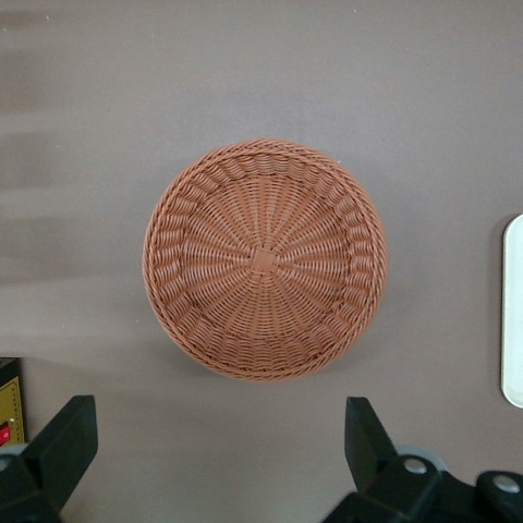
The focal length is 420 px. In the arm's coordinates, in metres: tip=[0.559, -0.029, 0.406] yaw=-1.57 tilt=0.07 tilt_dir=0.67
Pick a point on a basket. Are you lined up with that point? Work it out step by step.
Basket: pixel (265, 258)
Going straight down, the gripper lands at: (258, 275)
Gap right in the image ≈ 0.009 m
Gap up in the image ≈ 0.021 m
Image right, in the arm's axes = (cos(yaw), sin(yaw)) = (cos(-1.57), sin(-1.57)) = (0.001, -1.000)
Image up, in the arm's axes = (-sin(yaw), cos(yaw)) = (1.000, 0.001)
Move = gap right * image right + gap up * image up = 0.009 * (0.001, -1.000) + 0.021 * (1.000, 0.001) = (0.021, -0.009) m
Goal = tip + move = (0.559, -0.029) + (0.021, -0.009) = (0.580, -0.038) m
Length of the move = sqrt(0.021^2 + (-0.009)^2) = 0.023 m
Lined up (within 0.02 m)? 0.023 >= 0.02, so no
